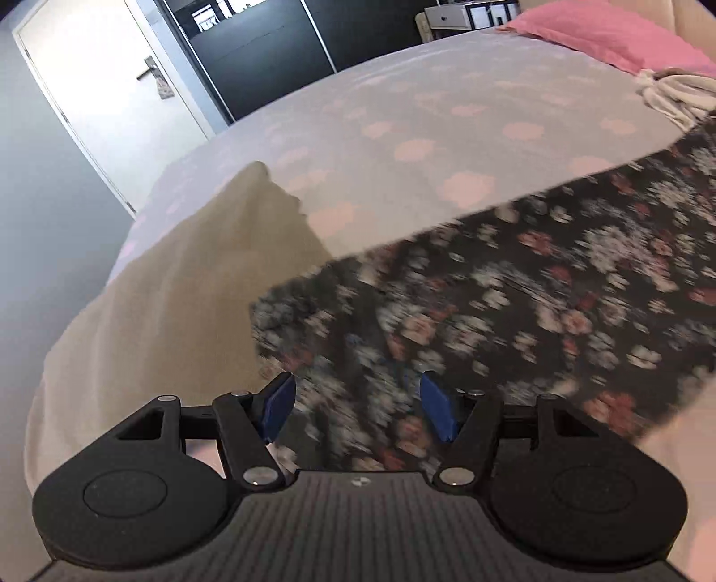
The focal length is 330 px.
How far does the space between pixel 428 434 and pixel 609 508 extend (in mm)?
138

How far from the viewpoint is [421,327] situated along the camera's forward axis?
0.683ft

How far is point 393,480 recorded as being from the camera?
5.9 centimetres

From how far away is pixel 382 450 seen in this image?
169 mm

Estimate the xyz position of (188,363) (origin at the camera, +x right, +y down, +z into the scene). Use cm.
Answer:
(-14.4, 5.4, 24.4)

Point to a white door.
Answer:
(103, 81)

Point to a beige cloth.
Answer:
(179, 278)

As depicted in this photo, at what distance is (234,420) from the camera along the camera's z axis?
8.1 centimetres

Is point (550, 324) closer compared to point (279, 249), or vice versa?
point (550, 324)

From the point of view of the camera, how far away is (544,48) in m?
0.57

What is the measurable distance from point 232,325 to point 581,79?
0.70m

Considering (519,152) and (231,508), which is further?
(519,152)

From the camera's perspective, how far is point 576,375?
6.45 inches

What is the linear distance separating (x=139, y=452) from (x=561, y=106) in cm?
57.9

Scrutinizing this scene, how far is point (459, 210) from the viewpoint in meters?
0.31

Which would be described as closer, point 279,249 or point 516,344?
point 516,344

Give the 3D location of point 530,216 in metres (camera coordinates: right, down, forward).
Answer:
(0.136, -0.066, 0.243)

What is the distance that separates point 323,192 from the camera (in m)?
0.41
